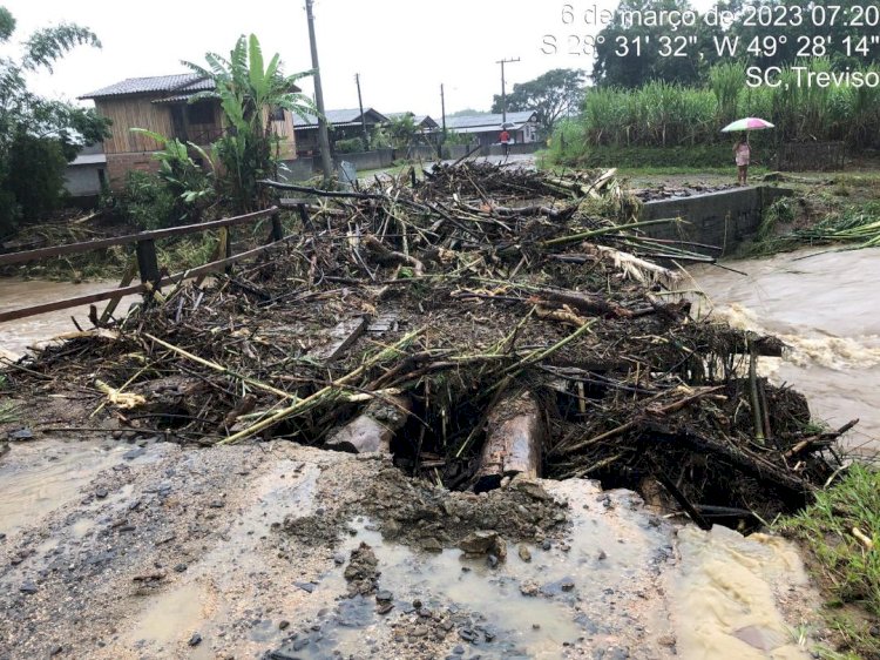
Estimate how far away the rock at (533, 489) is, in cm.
284.2
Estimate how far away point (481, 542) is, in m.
2.508
